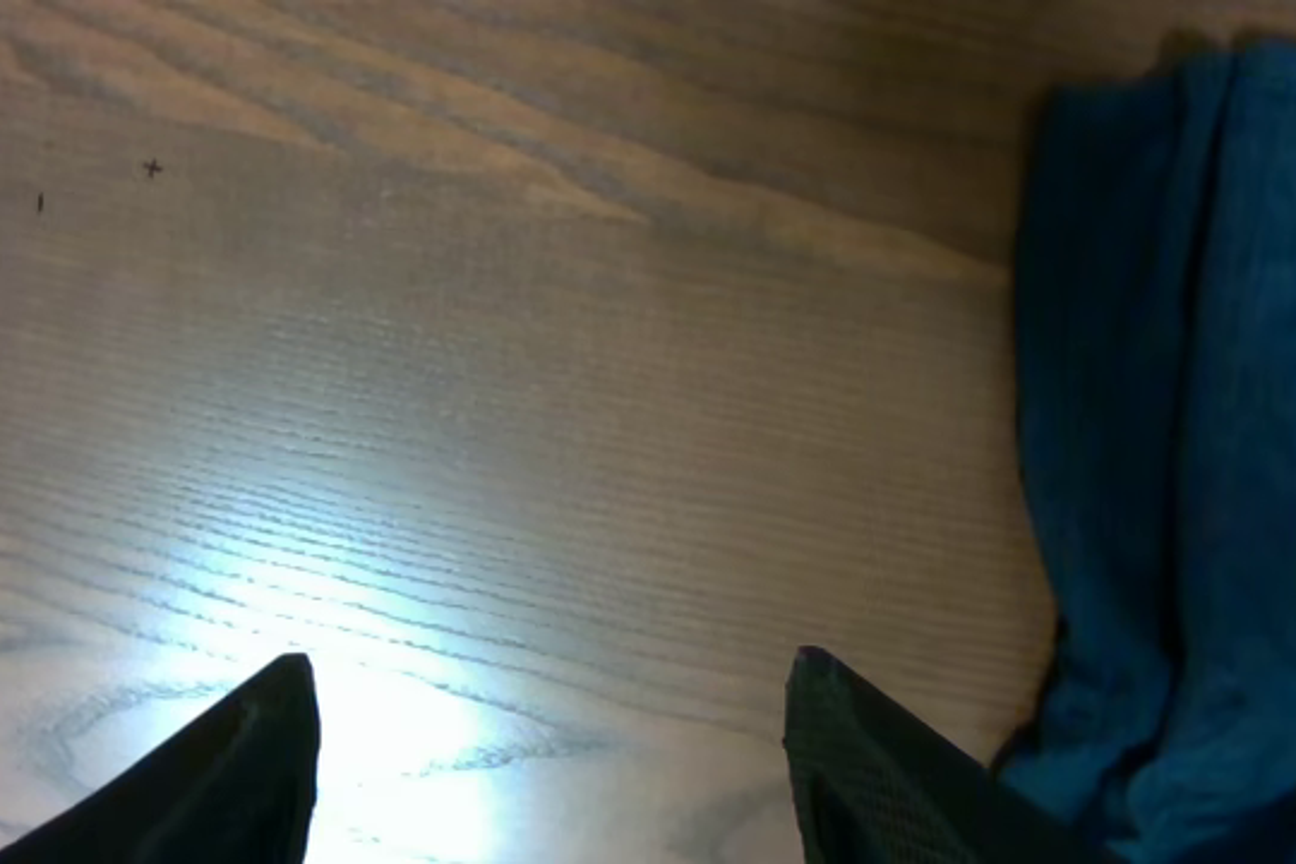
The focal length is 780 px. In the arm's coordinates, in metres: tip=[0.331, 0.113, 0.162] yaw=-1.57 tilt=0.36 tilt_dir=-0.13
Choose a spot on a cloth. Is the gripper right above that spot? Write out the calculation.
Cloth: pixel (1165, 757)
Where the gripper would land: (524, 492)
Error right in the image ≈ 0.213 m
Error up in the image ≈ -0.085 m
Image right, in the arm's axes = (cos(yaw), sin(yaw)) = (cos(-1.57), sin(-1.57)) = (0.001, -1.000)
Image up, in the arm's axes = (-sin(yaw), cos(yaw)) = (1.000, 0.001)
Move = error right · image right + error up · image up = 0.213 · (0.001, -1.000) + (-0.085) · (1.000, 0.001) = (-0.085, -0.213) m
Target = tip + move = (0.331, 0.113) + (-0.085, -0.213) = (0.246, -0.100) m
Distance to move = √((-0.085)² + (-0.213)²) = 0.229 m
Lined up (within 0.02 m)? 0.229 ≥ 0.02, so no
